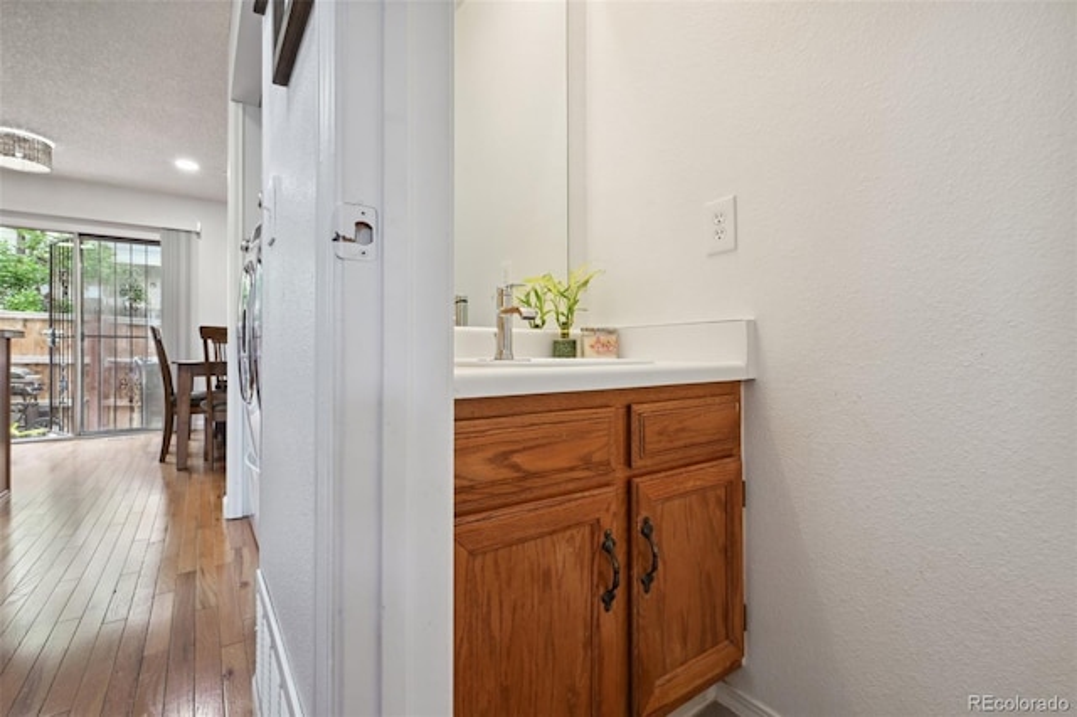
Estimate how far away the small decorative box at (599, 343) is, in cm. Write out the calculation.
Endpoints: (581, 343), (619, 343)
True size ≈ 11.3 cm
Size in the image = 619 - 581 = 38 px
Focal length ≈ 510 px
Depth = focal length × true size / size in the image = 510 × 11.3 / 38 = 151.7 cm
